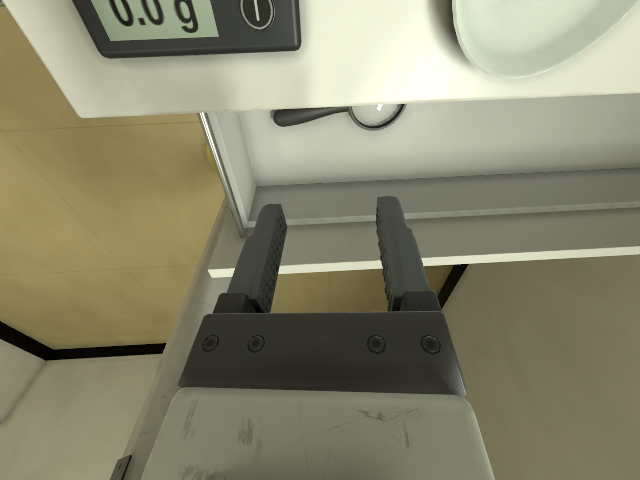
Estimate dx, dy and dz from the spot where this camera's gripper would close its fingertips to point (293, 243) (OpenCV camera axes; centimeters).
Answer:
(-4.2, 1.9, 22.4)

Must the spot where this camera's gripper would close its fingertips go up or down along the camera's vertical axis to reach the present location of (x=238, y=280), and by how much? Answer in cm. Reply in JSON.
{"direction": "down", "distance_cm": 3.0}

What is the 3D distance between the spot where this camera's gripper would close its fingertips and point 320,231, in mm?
241

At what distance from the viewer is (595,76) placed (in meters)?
0.167

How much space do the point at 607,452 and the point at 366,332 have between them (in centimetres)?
130.6

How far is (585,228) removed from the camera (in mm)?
359

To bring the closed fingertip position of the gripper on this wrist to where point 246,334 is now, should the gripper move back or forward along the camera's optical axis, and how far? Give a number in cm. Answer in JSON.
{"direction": "back", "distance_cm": 6.1}

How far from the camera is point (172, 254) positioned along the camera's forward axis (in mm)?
1402

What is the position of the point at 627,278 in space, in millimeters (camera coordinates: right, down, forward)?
(870, 109, 708)

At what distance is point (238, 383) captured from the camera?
0.061 metres

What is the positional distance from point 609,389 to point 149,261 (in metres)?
2.007

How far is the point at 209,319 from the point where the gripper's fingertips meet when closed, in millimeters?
77

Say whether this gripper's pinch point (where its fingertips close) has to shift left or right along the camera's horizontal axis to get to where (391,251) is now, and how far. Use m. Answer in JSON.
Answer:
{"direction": "right", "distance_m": 0.023}

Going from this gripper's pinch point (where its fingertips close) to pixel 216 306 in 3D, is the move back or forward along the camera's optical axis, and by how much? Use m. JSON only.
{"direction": "back", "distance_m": 0.044}

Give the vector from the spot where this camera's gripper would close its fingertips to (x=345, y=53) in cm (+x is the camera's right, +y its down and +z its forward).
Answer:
(1.1, -9.9, 2.2)

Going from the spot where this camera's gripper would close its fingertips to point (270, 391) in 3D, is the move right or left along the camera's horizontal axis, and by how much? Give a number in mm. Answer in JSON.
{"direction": "left", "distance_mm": 16}

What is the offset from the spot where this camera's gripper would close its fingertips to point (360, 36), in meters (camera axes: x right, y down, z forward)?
(0.019, -0.105, 0.017)

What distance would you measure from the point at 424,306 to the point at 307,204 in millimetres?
335

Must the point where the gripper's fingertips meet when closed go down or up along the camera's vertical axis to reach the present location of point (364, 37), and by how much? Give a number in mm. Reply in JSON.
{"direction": "up", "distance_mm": 105}

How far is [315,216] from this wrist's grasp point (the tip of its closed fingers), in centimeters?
24.8
